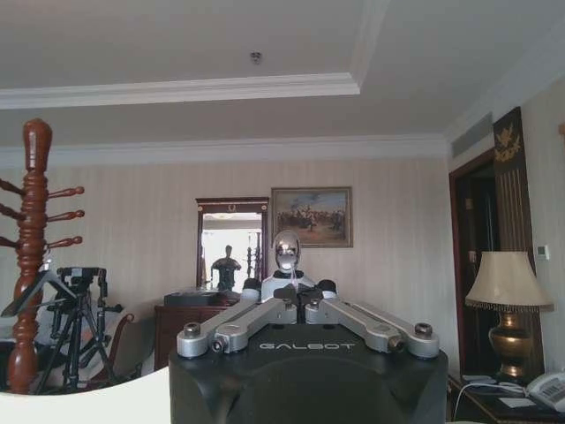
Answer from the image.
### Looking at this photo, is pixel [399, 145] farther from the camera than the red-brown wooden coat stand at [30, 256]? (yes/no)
Yes

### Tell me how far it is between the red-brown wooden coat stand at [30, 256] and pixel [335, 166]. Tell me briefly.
281 centimetres

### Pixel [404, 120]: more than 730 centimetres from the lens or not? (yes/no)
No

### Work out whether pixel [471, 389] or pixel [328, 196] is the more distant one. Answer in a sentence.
The more distant is pixel [328, 196].

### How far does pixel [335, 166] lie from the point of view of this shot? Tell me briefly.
Roughly 351 centimetres.

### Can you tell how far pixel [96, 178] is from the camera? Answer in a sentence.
I'd estimate 372 centimetres.

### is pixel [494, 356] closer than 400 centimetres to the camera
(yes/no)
Yes

